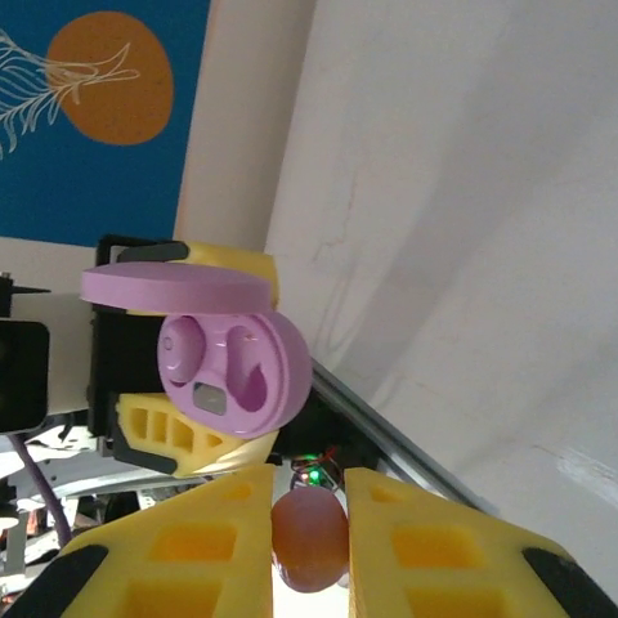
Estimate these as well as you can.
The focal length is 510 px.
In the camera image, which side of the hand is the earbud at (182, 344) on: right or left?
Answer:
left
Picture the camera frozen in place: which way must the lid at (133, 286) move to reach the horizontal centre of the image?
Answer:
right
